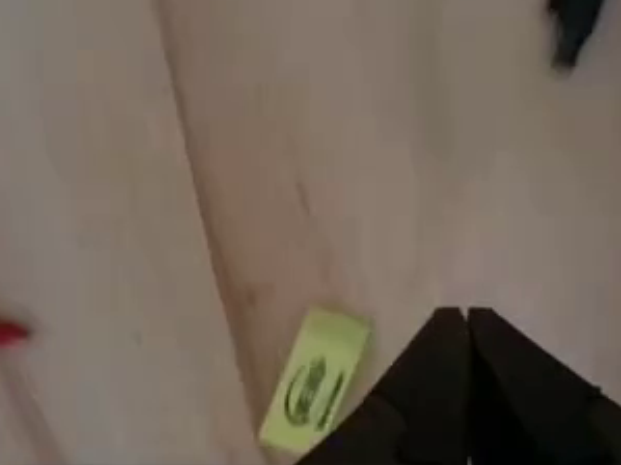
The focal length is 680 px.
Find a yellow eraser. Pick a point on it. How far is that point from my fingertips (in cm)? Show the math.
Where the fingertips would meet: pixel (476, 347), depth ≈ 11.0 cm
Yellow eraser: pixel (333, 335), depth ≈ 21.4 cm
Ahead = object depth − fingertip depth = 21.4 − 11.0 = 10.4 cm
Right of the fingertips ≈ -3.6 cm
Down from the fingertips ≈ 1.4 cm
Straight-line distance = √(ahead² + right² + down²) = √(10.4² + (-3.6)² + 1.4²) = 11.1 cm
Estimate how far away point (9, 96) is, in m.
0.191
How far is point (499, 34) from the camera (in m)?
0.186
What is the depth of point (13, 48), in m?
0.187
